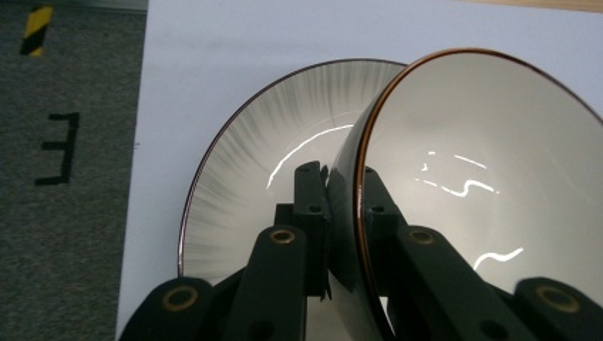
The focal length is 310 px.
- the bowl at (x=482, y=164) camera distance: 12.6 centimeters
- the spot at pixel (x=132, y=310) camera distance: 12.4 centimeters
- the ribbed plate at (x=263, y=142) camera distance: 14.5 centimeters
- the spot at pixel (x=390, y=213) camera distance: 7.4 centimeters
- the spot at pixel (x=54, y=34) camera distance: 90.3 centimeters
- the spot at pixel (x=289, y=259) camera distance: 6.3 centimeters
